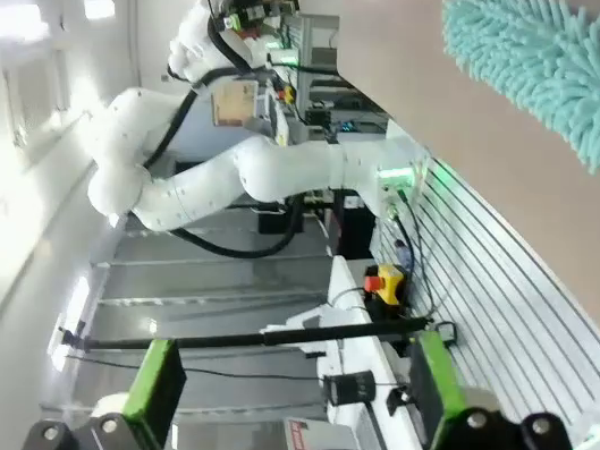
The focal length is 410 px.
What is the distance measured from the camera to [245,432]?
9.605 feet

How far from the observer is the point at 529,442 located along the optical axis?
7.6 cm

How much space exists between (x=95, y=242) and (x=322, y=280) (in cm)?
255.6

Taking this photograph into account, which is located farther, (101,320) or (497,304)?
(101,320)

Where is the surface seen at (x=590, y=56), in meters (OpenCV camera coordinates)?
(0.228, -0.132, 0.244)

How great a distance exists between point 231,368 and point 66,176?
2350 millimetres

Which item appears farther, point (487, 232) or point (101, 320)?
point (101, 320)

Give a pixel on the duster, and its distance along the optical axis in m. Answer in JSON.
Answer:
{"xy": [549, 58], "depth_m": 0.288}

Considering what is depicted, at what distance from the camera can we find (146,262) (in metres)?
4.412

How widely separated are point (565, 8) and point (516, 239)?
0.380m

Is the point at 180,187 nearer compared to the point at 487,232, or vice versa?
the point at 487,232

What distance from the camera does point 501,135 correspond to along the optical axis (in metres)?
0.396

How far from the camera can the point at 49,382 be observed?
8.938 feet

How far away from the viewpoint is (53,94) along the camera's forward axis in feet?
9.827

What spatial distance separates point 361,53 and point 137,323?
3.594 m

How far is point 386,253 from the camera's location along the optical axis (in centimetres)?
110.3

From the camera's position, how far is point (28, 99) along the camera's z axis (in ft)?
8.459

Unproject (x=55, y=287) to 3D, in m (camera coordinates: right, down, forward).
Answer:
(-2.120, 0.538, 3.086)
